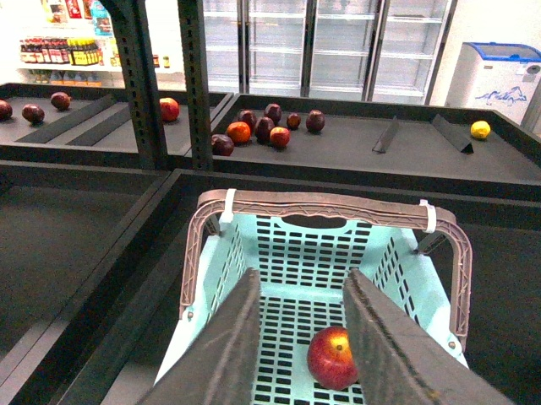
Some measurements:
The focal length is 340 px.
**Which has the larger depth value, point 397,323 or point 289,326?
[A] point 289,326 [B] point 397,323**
[A] point 289,326

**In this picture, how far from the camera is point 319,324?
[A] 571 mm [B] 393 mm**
[A] 571 mm

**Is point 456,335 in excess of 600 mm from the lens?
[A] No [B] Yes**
[A] No

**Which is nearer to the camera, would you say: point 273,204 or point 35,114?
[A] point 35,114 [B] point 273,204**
[B] point 273,204

